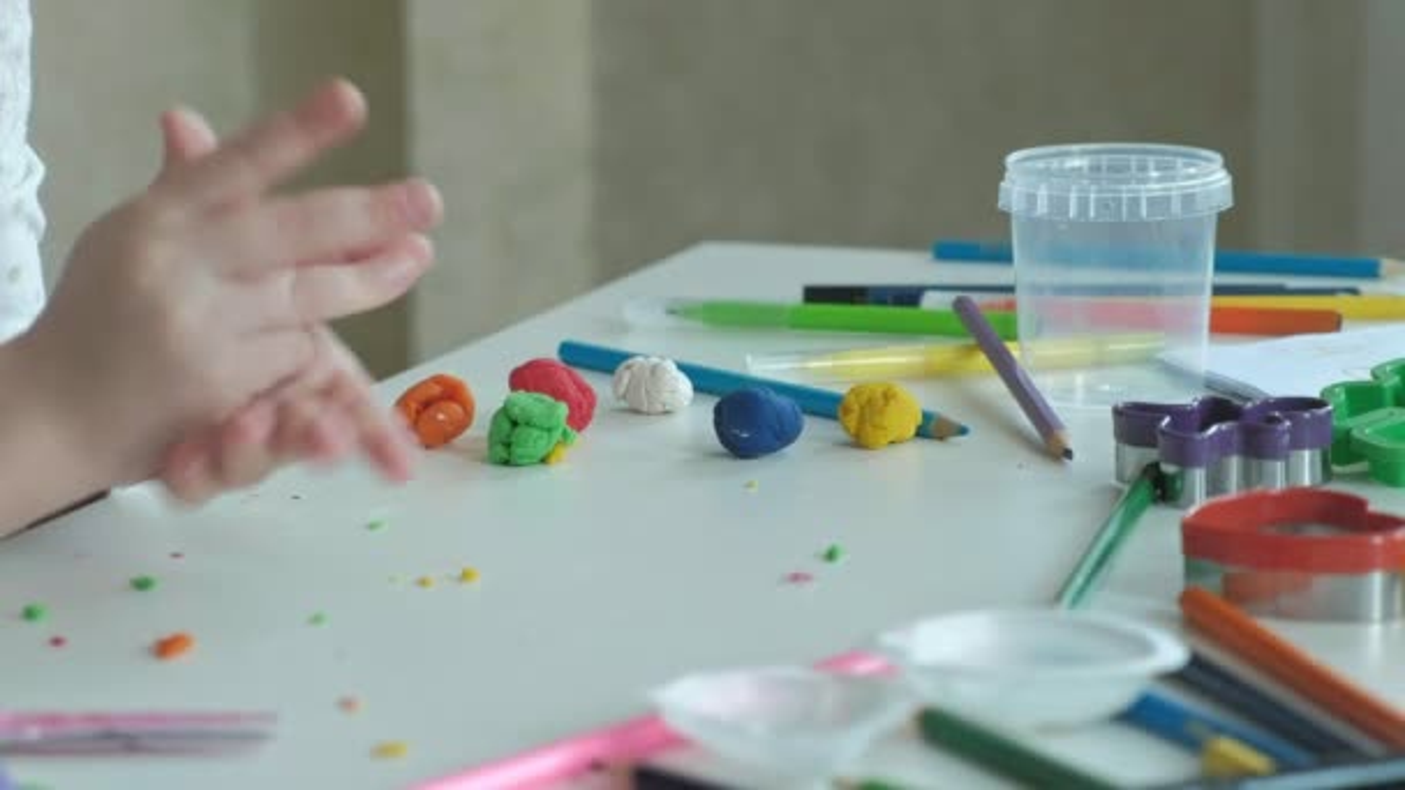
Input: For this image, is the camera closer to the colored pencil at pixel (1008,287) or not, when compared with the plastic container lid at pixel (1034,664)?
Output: nope
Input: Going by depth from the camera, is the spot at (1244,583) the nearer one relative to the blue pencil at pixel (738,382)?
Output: yep
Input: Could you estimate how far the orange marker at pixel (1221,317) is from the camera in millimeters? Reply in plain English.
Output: I'd say 971 millimeters.
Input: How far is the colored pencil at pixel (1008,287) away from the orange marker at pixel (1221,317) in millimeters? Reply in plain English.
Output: Close to 88 millimeters.
